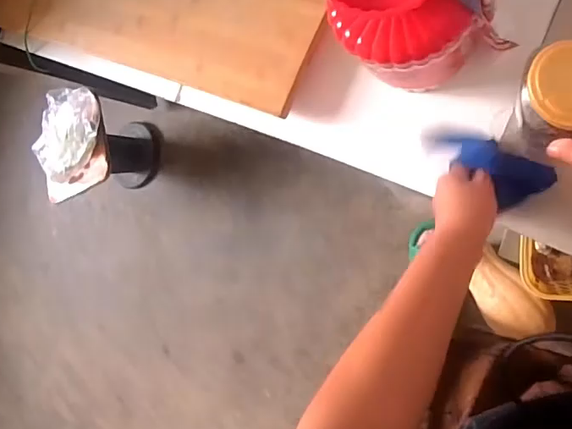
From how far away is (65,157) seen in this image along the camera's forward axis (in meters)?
1.253

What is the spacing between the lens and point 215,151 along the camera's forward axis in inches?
60.73

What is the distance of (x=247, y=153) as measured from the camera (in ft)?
4.965

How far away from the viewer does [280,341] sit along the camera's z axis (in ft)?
4.755

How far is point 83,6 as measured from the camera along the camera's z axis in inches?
32.07

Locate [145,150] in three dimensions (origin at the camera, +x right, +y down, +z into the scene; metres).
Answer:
(-0.464, -0.205, 1.635)

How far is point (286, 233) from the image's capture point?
1.458 meters

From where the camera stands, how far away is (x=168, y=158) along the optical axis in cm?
162.2

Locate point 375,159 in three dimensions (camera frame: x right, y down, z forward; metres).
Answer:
(0.111, -0.069, 0.648)

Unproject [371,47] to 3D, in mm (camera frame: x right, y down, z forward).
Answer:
(78, -171, 512)

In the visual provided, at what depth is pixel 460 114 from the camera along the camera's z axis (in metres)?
0.619

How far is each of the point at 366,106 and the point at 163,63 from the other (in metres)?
0.312

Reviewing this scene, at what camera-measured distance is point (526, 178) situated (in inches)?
21.65
